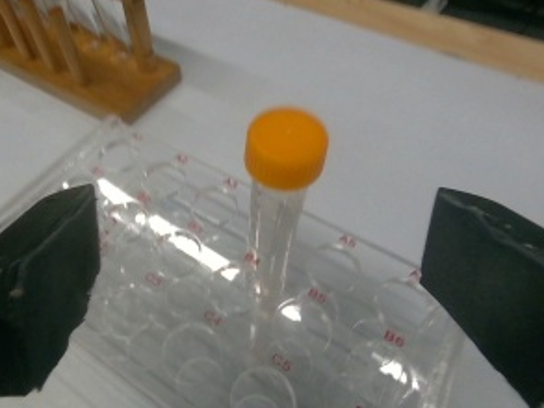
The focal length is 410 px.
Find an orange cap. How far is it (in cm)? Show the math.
Position in the image: (288, 134)
Edges: (286, 108), (286, 188)
Size in the image = 188 - 108 = 80 px
Actual size ≈ 2.1 cm
Distance = focal length * actual size / size in the image = 410 * 2.1 / 80 = 10.8 cm
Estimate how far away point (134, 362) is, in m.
0.120
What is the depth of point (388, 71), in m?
0.312
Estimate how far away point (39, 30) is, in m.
0.269
